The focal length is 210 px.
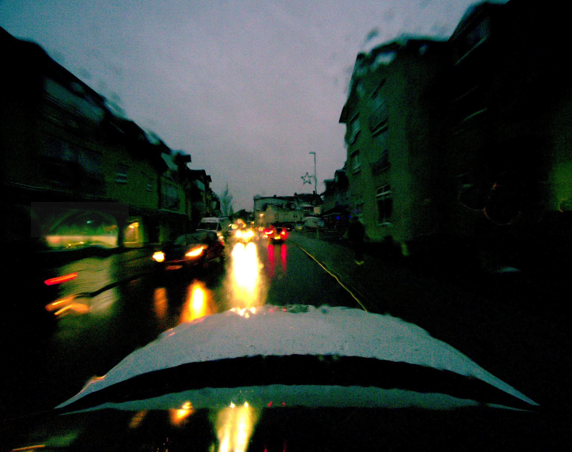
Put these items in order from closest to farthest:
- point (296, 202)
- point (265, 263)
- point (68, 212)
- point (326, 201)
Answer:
point (265, 263), point (68, 212), point (326, 201), point (296, 202)

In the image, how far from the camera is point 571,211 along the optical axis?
3791 millimetres

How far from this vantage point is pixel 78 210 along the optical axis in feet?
35.1

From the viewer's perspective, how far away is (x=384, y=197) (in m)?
13.2

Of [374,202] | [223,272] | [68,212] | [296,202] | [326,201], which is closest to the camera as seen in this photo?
[223,272]

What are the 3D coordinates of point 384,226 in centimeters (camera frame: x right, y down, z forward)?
(576, 9, 1298)

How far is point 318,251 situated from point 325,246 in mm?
2458

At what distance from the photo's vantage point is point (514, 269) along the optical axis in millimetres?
5275

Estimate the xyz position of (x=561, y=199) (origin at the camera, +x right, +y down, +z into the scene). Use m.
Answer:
(5.02, -0.45, 3.96)

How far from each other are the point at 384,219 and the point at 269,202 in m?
64.8

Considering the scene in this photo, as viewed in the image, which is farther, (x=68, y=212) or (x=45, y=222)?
(x=68, y=212)

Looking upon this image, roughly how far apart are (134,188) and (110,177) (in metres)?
2.23

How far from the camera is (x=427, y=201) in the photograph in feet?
35.2

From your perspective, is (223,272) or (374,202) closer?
(223,272)

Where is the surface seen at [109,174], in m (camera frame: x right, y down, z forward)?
(-10.81, -2.95, 12.80)

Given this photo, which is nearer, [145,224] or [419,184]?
[419,184]

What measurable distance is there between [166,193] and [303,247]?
1372cm

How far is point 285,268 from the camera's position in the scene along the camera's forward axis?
7.61 m

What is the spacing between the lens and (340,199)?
32.3 meters

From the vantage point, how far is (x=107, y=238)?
1287 cm

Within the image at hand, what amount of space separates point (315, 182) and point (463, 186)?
11766 mm

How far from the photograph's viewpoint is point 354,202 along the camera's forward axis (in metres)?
17.3

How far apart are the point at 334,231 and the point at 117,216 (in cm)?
2470
